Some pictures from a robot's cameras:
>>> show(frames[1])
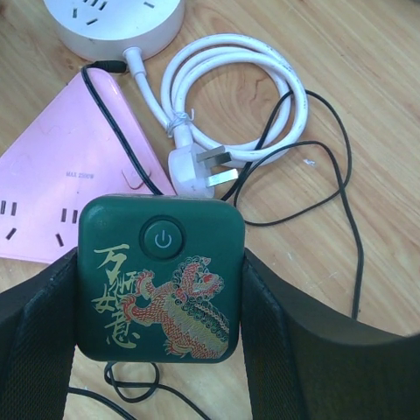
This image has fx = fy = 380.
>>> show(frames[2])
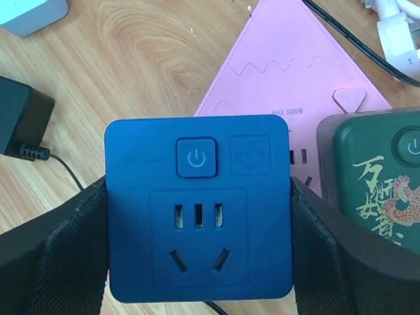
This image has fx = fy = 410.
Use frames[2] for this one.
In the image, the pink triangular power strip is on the right.
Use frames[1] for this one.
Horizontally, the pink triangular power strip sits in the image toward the left.
